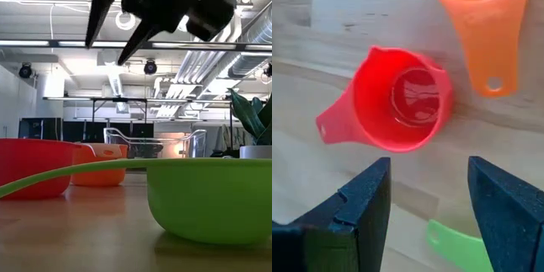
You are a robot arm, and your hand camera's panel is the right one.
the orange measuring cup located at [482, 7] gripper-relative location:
3.4 centimeters to the right, 6.2 centimeters up, 7.8 centimeters forward
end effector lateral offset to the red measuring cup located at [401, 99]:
1.6 centimeters to the left
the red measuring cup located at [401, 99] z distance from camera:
25.6 centimeters
